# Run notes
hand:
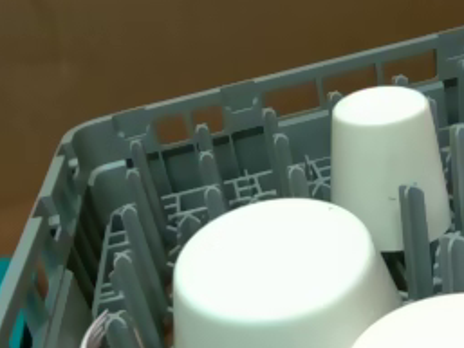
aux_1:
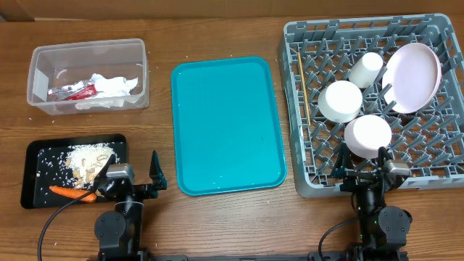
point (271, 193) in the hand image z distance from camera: 49.6 cm
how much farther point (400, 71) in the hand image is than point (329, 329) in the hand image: 25.5 cm
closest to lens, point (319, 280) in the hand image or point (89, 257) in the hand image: point (319, 280) in the hand image
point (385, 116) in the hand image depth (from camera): 33.2 cm
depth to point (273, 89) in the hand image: 49.2 cm
